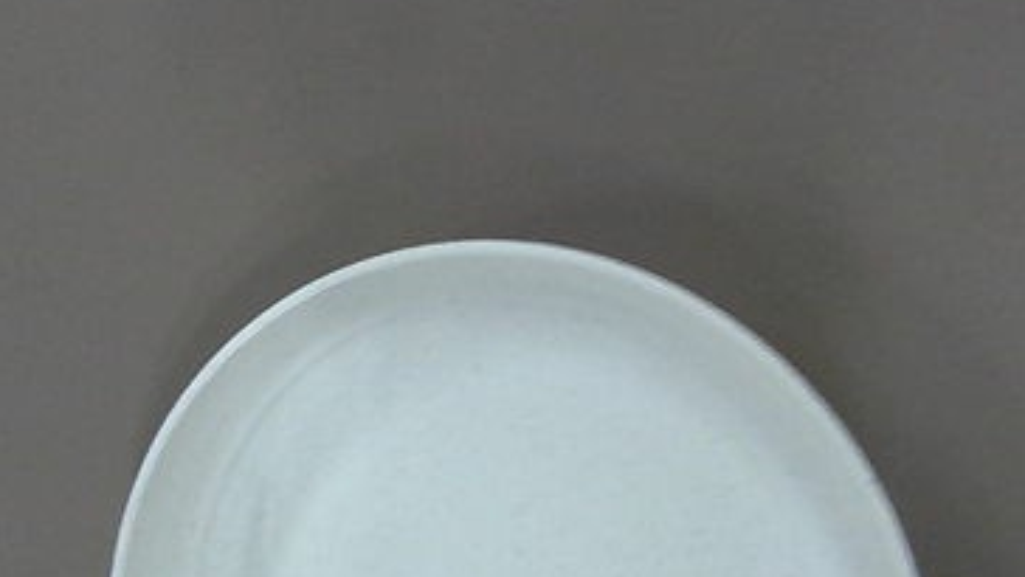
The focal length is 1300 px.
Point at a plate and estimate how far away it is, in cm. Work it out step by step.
Location: (497, 530)
Edges: (114, 561), (910, 561)
Apparent size = 910 − 114 = 796 px
True size ≈ 19.2 cm
Distance = focal length × true size / apparent size = 1300 × 19.2 / 796 = 31.4 cm
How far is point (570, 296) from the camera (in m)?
0.308
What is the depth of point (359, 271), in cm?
30.7
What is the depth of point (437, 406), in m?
0.327
